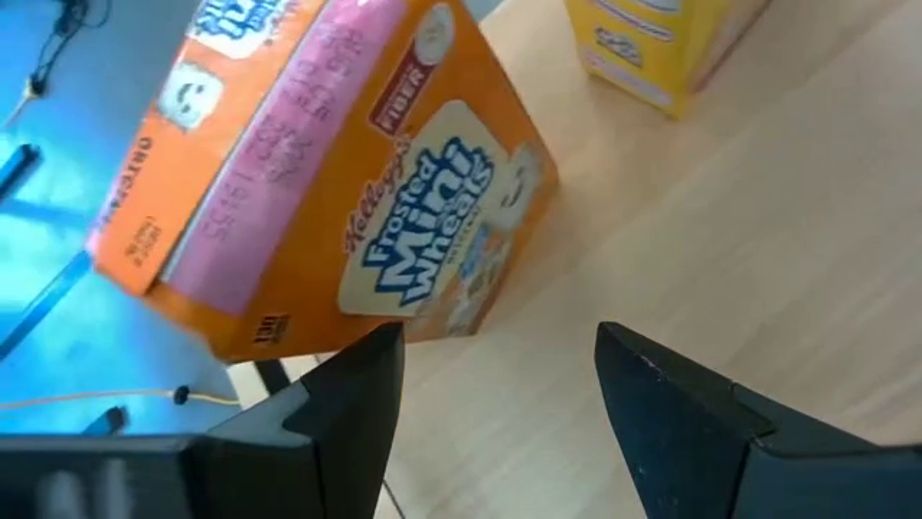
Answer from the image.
How far does the arm still need to advance before the fingertips are even with the yellow cereal box at (654, 43) (m)?
Around 0.043m

How much should the end effector move right or left, up or down, and forward or back to get to the orange box at (334, 185) (m)?
Left 0.031m, up 0.042m, back 0.022m

Work out how far left or right the yellow cereal box at (654, 43) is from the claw. (in m)
Right 0.042m

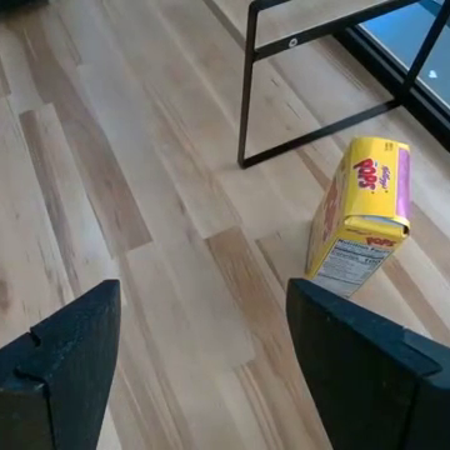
How far does the arm still need to advance before the fingertips are even with the yellow cereal box at (360, 223) (m)?
Around 0.144m

Work out how far left or right the yellow cereal box at (360, 223) is from the claw. (in m)
Right 0.109m

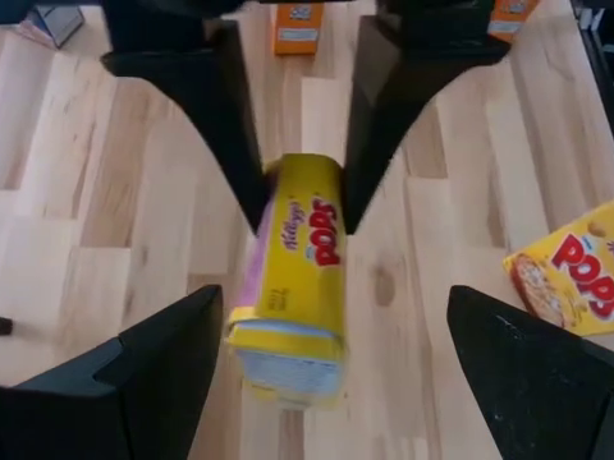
How far does the arm still need to advance before the fingertips are even with the yellow cereal box at (612, 276) (m)?
Around 0.137m

Work out how far left or right the orange box at (305, 30) is from the claw. (in m)
Left 0.010m

